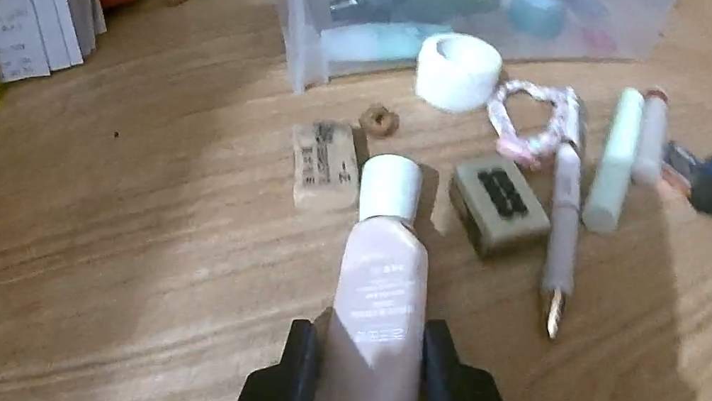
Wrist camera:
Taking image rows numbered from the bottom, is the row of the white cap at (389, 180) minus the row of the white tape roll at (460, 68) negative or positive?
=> Negative.
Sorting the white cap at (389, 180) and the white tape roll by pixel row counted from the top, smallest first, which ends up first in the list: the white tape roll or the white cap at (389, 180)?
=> The white tape roll.
